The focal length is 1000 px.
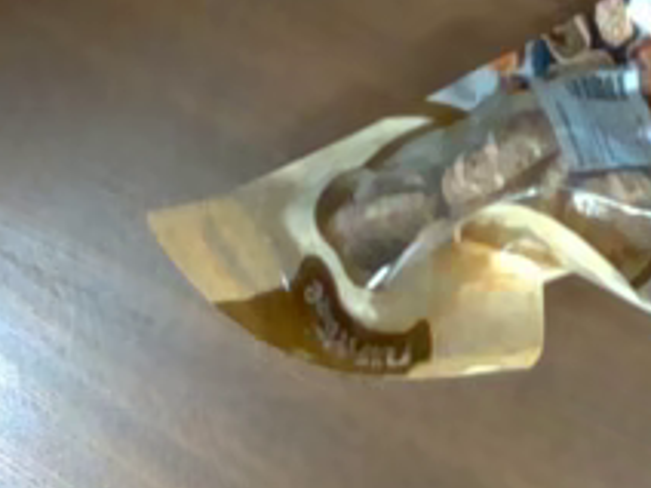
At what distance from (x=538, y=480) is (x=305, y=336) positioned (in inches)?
4.51

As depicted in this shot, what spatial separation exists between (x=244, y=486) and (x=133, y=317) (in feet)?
0.277

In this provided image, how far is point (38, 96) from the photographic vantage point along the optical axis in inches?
17.43

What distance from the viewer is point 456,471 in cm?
41.0

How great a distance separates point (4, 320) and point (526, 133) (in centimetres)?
24.6

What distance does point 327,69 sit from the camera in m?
0.404

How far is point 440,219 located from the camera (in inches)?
14.11

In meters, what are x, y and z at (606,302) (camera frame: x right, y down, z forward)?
(0.111, 0.023, 0.383)

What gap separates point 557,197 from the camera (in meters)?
0.336

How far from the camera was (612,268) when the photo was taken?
0.329 m

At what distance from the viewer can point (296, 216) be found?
390 mm

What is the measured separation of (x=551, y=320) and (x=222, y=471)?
0.153 meters

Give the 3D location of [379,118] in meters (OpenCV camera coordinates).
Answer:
(0.022, -0.050, 0.399)

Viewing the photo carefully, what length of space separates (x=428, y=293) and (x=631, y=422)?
0.328 feet

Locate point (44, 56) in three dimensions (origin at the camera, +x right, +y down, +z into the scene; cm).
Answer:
(-11.5, -8.0, 44.0)

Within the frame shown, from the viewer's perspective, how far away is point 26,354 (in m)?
0.459

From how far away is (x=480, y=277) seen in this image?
372mm

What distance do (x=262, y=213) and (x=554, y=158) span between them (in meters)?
0.121
